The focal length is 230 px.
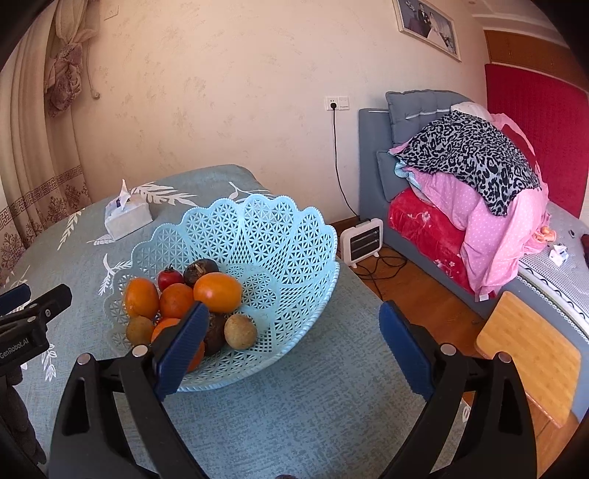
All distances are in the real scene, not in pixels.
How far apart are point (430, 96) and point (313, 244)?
67.33 inches

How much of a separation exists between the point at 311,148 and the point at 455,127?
36.68 inches

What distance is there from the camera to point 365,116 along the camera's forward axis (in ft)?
4.09

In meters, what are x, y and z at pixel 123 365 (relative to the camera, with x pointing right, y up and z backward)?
(-0.058, -0.042, -0.053)

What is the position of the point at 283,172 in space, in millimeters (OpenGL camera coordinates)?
(-50, 409, -1290)

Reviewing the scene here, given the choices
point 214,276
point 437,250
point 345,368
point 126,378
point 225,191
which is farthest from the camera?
point 437,250

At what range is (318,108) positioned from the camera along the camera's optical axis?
1180mm

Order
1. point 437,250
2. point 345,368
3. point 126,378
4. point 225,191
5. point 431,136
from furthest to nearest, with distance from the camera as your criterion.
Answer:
point 431,136
point 437,250
point 225,191
point 345,368
point 126,378

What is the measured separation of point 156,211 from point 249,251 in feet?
0.94

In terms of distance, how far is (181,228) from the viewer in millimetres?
245

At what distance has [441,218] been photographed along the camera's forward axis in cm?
99.2

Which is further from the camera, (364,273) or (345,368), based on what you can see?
(364,273)

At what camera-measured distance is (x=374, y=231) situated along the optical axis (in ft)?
4.21

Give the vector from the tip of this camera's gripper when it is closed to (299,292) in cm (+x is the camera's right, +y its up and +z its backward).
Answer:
(0.5, -0.6, -5.6)

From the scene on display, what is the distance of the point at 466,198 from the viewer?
2.594 feet

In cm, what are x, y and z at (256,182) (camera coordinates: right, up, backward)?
(-7.9, 13.2, -48.7)

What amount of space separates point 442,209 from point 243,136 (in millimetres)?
1119

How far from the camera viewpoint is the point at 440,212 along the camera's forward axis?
3.294ft

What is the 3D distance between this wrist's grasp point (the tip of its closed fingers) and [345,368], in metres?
0.06

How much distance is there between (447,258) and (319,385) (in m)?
1.12

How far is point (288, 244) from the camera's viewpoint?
0.23m

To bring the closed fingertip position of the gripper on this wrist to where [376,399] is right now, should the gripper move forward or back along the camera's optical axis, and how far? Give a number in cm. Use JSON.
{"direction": "back", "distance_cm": 2.0}

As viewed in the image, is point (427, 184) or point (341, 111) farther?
point (341, 111)

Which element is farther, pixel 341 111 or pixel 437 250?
pixel 341 111

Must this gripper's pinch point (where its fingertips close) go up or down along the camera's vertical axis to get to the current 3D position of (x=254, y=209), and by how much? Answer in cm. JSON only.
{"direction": "up", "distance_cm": 7.3}

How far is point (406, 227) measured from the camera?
1196 millimetres

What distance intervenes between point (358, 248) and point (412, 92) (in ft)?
3.68
